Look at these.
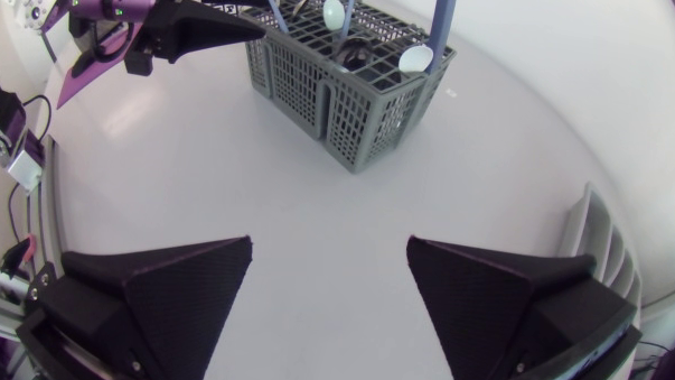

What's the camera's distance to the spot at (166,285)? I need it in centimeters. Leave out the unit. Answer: 4.9
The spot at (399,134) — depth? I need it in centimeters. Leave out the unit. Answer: 27.7
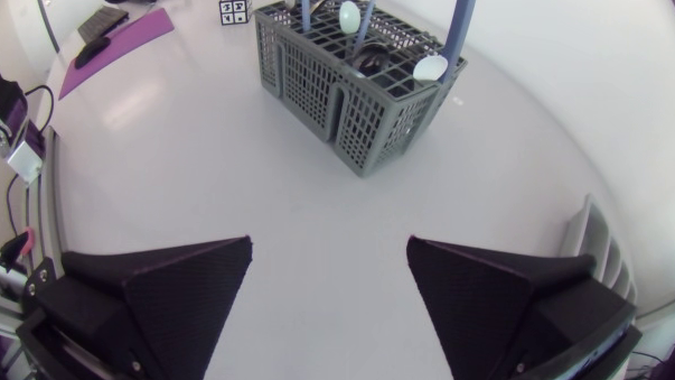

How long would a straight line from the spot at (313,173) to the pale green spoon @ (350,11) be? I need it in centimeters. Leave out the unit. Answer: 17.7
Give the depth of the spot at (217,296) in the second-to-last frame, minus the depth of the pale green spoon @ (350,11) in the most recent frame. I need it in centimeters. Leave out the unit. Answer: -13.4
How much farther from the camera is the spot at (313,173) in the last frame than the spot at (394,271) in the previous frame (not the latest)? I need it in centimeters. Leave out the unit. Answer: 4.4
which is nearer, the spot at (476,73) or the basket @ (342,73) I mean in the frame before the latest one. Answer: basket @ (342,73)
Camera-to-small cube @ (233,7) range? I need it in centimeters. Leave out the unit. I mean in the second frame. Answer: 39.1
